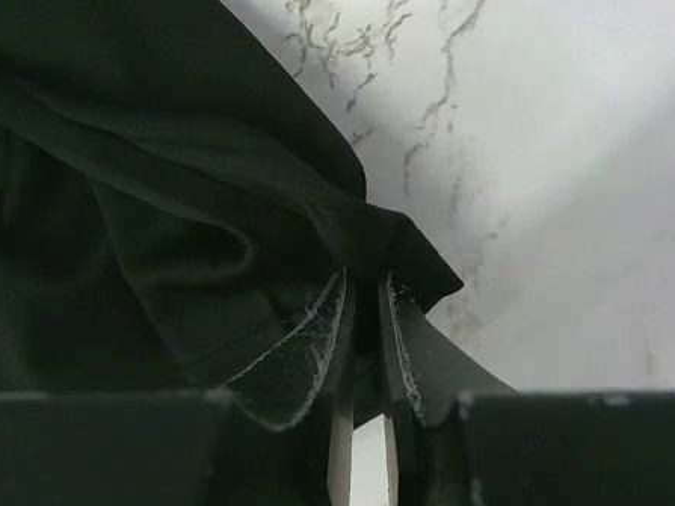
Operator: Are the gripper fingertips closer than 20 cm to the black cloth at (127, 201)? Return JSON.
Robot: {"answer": true}
